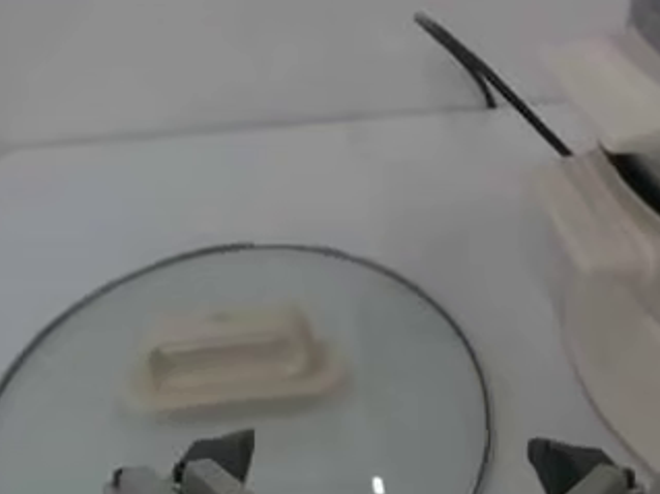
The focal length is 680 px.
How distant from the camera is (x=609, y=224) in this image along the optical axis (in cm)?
27.5

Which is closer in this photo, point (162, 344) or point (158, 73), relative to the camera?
point (162, 344)

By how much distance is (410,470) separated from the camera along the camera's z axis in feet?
1.108

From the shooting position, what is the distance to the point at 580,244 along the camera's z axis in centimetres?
27.3

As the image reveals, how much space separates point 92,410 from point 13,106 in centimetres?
32.1

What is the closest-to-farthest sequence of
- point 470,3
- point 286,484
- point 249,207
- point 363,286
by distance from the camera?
point 286,484
point 363,286
point 249,207
point 470,3

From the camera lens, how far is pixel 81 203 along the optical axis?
21.06 inches

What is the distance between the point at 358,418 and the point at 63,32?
395 mm

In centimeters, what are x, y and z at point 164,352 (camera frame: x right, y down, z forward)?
(-8.2, 5.3, 34.1)

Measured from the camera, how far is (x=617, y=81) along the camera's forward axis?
0.795 ft

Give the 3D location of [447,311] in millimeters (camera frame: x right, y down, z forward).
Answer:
(75, 41, 428)

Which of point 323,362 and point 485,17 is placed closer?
point 323,362

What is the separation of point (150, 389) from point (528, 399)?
205 mm

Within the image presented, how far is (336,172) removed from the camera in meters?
0.554

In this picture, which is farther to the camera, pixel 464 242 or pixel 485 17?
pixel 485 17

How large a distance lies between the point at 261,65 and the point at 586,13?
28.7 cm

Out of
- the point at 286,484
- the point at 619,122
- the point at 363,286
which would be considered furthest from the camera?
the point at 363,286

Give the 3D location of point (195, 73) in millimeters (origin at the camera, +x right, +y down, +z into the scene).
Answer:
(-112, -145, 584)

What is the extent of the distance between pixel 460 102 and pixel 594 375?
1.122 ft

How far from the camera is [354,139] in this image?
0.593 m

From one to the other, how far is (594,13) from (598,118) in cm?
42.6

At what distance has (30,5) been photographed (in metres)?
0.540

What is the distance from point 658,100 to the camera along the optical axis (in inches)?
9.00
